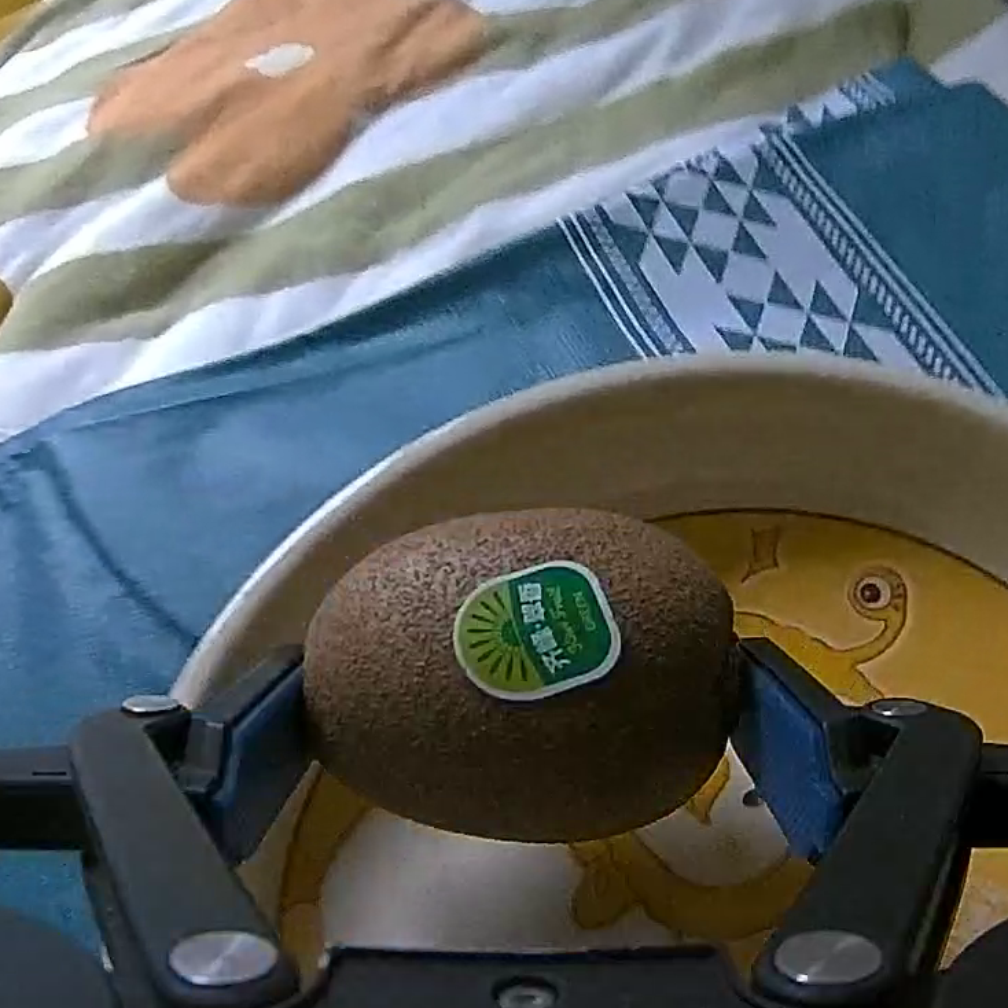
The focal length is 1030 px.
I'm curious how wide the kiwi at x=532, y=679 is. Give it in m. 0.054m, roughly.
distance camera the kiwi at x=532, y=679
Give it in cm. Roughly 11.8cm from the viewpoint.
